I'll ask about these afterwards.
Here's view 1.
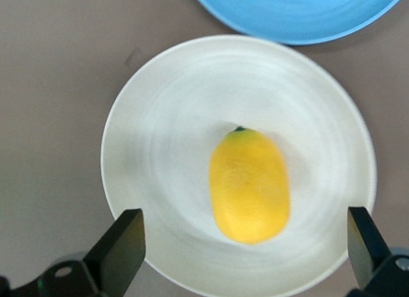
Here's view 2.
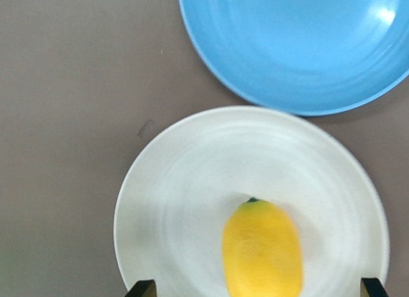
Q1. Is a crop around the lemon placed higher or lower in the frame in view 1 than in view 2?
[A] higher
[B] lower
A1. [A]

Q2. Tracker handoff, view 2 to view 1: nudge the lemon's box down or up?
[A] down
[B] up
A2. [B]

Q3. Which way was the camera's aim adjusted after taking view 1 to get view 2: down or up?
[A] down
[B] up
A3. [B]

